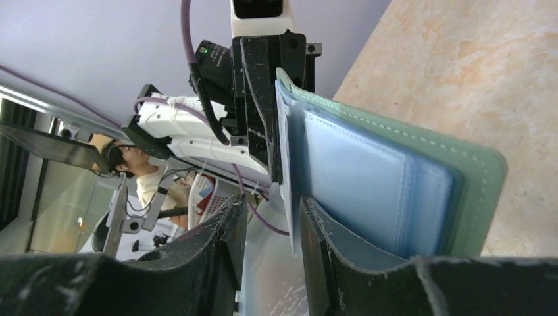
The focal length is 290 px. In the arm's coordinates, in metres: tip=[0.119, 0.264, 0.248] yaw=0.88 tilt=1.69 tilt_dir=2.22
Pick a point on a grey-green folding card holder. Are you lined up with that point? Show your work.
Grey-green folding card holder: at (477, 161)
Going straight down, the gripper lands at: (544, 311)
Offset right in the image ≈ 0.078 m, after correcting for the viewing angle (in raw pixels, the point is left of the landing spot)
Offset up in the image ≈ -0.044 m, after correcting for the viewing angle (in raw pixels, the point is above the landing spot)
Image right, in the arm's axes = (cos(yaw), sin(yaw)) = (cos(0.88), sin(0.88)) = (0.637, 0.771)
Image up, in the arm's axes = (-sin(yaw), cos(yaw)) = (-0.771, 0.637)
Move = offset right * image right + offset up * image up = 0.078 * (0.637, 0.771) + (-0.044) * (-0.771, 0.637) = (0.084, 0.032) m
Target = tip + move = (0.119, 0.264) + (0.084, 0.032) = (0.203, 0.296) m
Length of the move = sqrt(0.084^2 + 0.032^2) = 0.090 m
Lined up (within 0.02 m)? 0.090 >= 0.02, so no
